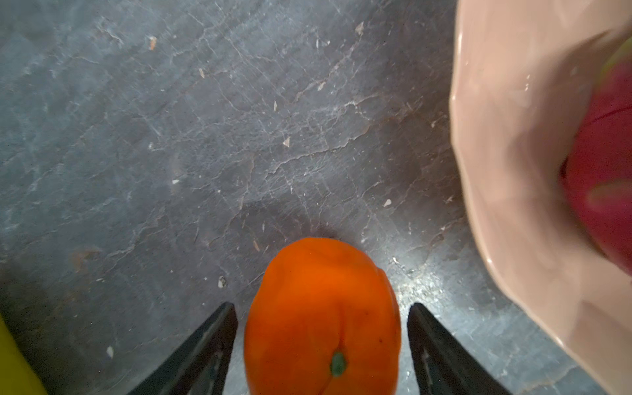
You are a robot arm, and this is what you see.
Report the point-to-point distance between point (67,301) and the orange at pixel (321,273). (Unit: mm) Answer: 175 millimeters.
Hey, which is nearer the camera, point (233,22) or the orange at pixel (321,273)? Answer: The orange at pixel (321,273).
Find the depth of point (388,156). (Unit: mm) Answer: 147 millimeters.
Find the distance between point (63,174) and the camera. (Unit: mm) Answer: 145 millimeters.
Depth of point (545,60) from the viewer, in mm? Answer: 140 millimeters.
